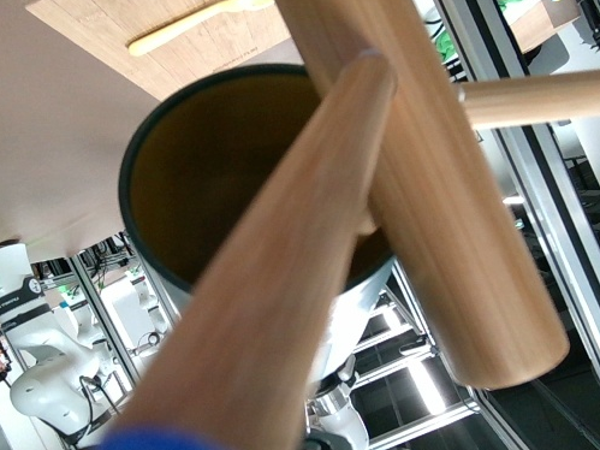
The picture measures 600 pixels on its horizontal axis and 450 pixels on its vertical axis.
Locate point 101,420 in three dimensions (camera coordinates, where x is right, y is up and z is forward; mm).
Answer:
(-479, -472, 1079)

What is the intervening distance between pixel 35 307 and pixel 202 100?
1.114 meters

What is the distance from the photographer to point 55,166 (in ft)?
2.443

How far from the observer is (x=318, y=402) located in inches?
39.68

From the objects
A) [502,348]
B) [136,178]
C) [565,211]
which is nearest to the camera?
[502,348]

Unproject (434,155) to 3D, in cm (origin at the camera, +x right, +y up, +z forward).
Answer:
(2.5, 1.3, 8.7)

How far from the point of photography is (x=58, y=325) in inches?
43.33

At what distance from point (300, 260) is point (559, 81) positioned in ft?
0.276

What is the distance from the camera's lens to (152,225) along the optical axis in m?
0.143

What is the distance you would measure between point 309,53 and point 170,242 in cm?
8.8

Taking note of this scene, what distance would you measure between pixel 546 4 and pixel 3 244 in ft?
5.295

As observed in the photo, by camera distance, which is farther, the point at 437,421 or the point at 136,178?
the point at 437,421

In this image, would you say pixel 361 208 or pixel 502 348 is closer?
pixel 361 208

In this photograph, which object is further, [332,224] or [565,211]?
[565,211]

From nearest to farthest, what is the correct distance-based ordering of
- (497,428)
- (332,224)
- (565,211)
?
(332,224), (565,211), (497,428)

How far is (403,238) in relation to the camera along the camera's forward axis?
0.094m

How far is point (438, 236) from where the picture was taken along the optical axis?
89 mm

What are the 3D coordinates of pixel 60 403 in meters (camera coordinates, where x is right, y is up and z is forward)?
(-0.543, -0.405, 1.012)

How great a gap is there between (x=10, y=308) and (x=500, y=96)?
1.191 metres

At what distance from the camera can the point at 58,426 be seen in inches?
40.36

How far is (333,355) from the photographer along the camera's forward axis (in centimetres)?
14.7

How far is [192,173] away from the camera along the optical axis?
160 millimetres

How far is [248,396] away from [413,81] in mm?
67
